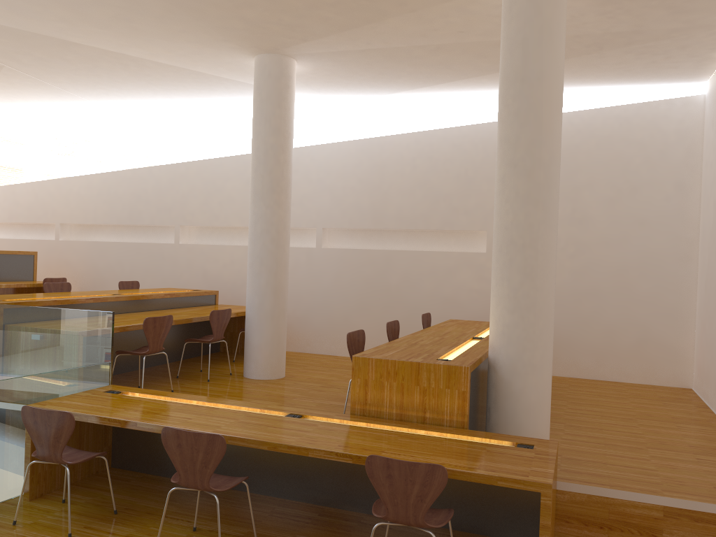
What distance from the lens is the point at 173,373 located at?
21.0 ft

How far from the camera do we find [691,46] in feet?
17.6

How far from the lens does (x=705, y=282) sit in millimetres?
6141

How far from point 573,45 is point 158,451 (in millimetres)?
4780

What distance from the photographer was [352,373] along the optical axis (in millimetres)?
4005

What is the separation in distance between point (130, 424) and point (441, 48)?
165 inches

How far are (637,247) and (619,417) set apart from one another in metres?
2.36

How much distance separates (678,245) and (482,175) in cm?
226

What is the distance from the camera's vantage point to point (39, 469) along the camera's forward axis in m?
3.98

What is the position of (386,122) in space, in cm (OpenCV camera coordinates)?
(36, -185, 789)

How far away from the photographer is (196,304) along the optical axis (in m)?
7.52

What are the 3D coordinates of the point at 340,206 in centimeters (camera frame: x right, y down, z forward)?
(-23, -79, 797)

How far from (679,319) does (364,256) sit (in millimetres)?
3635

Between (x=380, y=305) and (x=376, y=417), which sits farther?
(x=380, y=305)

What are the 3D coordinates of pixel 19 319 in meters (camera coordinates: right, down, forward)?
(-2.66, 0.40, 4.87)

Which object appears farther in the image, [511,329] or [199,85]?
[199,85]

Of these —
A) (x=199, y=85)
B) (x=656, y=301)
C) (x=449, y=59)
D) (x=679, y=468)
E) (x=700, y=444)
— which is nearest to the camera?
(x=679, y=468)

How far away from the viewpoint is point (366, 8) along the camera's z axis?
4.88 meters

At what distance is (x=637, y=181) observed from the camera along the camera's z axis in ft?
22.2

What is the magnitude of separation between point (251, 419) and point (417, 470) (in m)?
1.35

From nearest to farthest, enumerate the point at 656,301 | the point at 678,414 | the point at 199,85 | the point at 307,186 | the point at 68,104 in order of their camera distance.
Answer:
the point at 678,414
the point at 656,301
the point at 199,85
the point at 307,186
the point at 68,104

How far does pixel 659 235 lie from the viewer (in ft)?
22.0

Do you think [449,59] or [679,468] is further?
[449,59]
